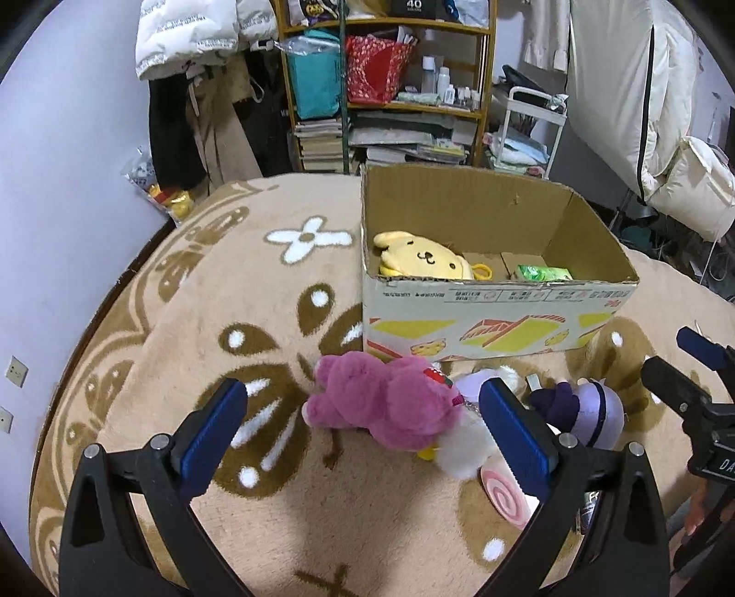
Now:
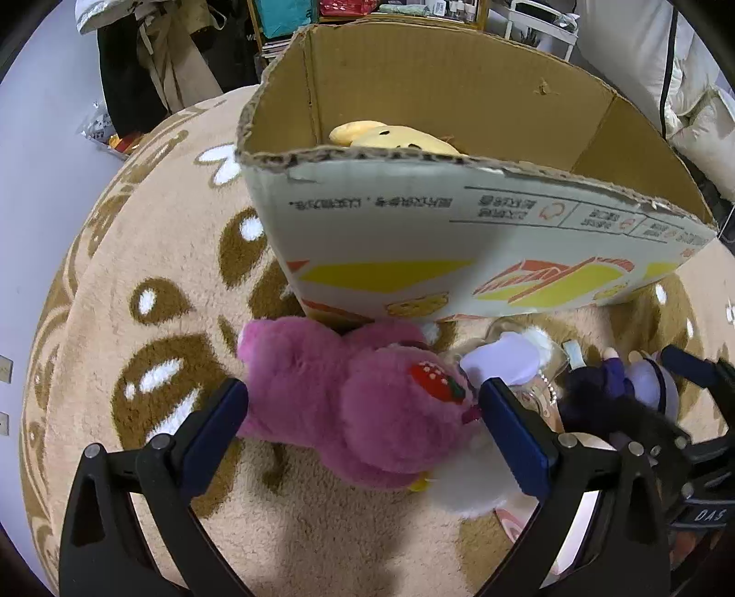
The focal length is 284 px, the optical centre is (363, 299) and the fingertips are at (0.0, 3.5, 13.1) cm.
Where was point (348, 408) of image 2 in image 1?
[390, 395]
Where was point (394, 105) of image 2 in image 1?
[416, 218]
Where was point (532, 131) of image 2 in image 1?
[511, 229]
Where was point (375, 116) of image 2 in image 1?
[405, 227]
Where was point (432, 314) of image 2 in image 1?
[437, 354]
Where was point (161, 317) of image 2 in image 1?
[250, 350]
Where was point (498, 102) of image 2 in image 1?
[485, 213]
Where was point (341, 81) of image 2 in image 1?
[384, 204]
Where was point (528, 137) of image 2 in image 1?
[508, 234]
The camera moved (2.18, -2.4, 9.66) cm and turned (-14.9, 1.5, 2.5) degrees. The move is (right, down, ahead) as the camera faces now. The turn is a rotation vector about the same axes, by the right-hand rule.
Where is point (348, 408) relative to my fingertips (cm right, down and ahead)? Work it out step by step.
In image 1: (390, 395)
Lens distortion: small
Without the rotation = (390, 395) rotated by (14.9, -1.5, -2.5) degrees = (384, 317)
Shift in y = 317 - 408 = -91 px
Pixels from centre = 317 - 299 = 18 px
Depth = (focal length * move down - pixels from centre * move ahead) / shift = (284 * (-2.4) - 18 * 9.66) / (-91) = (-681.6 - 173.88) / (-91) = -855.48 / (-91) = 9.4 cm
Right of the camera ≈ -0.6 cm
Down from the camera ≈ 3.8 cm
Offset = (right, down, depth) - fingertips = (-0.6, 3.8, 9.4) - (0.0, 3.5, 13.1) = (-0.6, 0.3, -3.7) cm
Is that point where the fingertips would close? maybe
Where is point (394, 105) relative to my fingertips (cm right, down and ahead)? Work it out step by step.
In image 1: (416, 218)
Lens distortion: too large to triangulate
Depth ≈ 16.0 cm
Right of the camera ≈ 2.1 cm
Down from the camera ≈ -13.3 cm
Offset = (right, down, depth) - fingertips = (2.1, -13.3, 16.0) - (0.0, 3.5, 13.1) = (2.1, -16.8, 2.9) cm
Is that point where the fingertips would close? no
